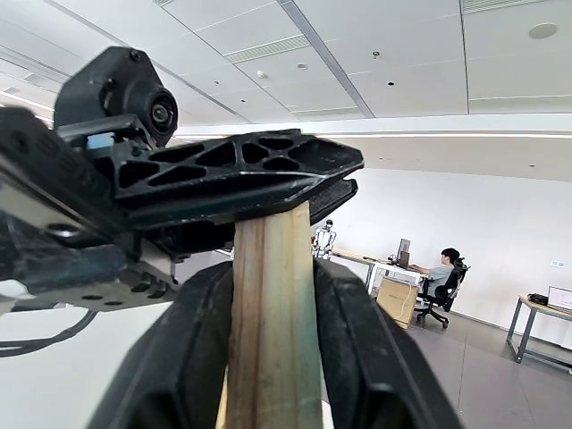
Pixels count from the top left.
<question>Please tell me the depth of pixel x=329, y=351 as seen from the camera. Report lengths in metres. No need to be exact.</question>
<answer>I'd say 0.08 m.</answer>
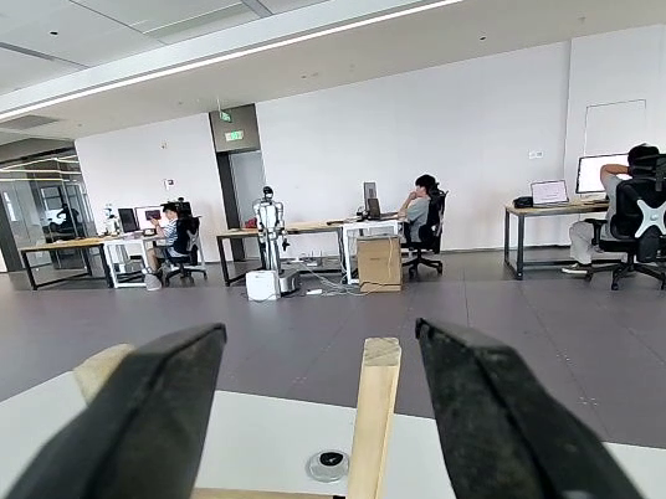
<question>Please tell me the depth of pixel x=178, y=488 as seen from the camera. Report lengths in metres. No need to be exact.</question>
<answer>I'd say 0.07 m.</answer>
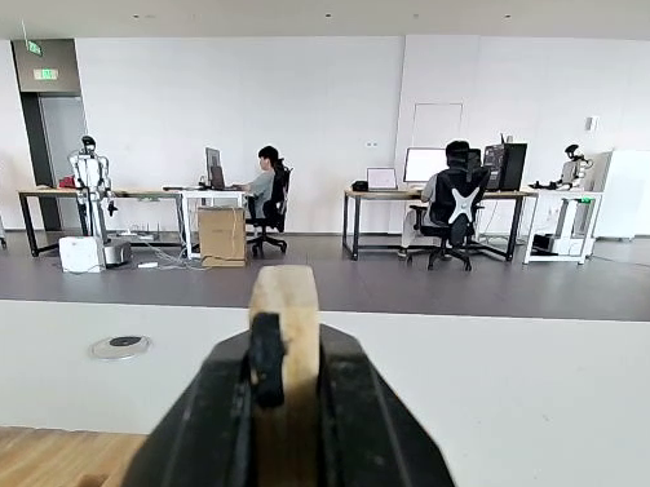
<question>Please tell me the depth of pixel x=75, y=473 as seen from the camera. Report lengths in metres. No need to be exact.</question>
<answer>I'd say 0.17 m.</answer>
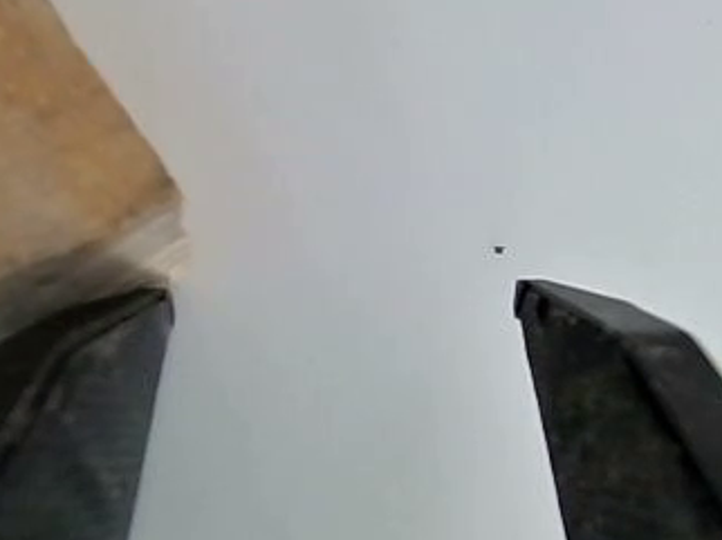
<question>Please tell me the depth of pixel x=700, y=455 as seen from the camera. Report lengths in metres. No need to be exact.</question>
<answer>I'd say 0.06 m.</answer>
